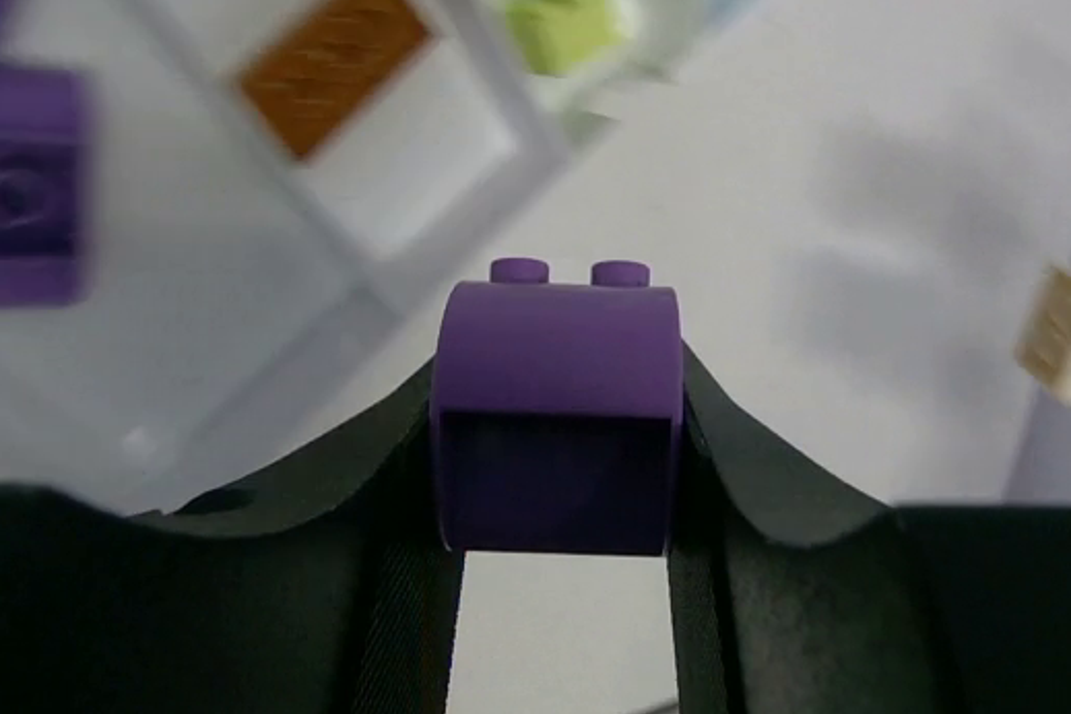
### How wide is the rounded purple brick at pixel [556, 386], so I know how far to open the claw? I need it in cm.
3 centimetres

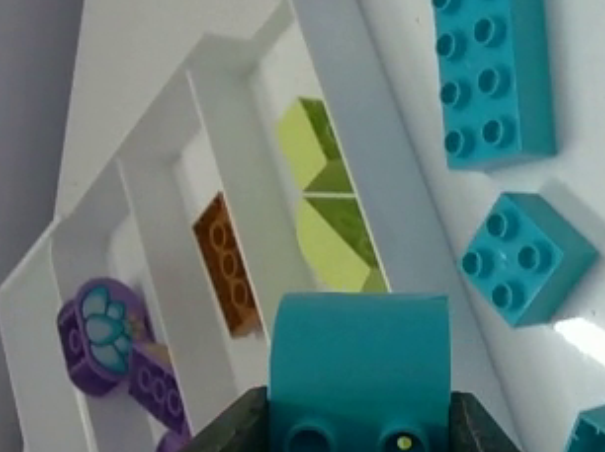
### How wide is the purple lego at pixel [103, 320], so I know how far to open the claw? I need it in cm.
6 centimetres

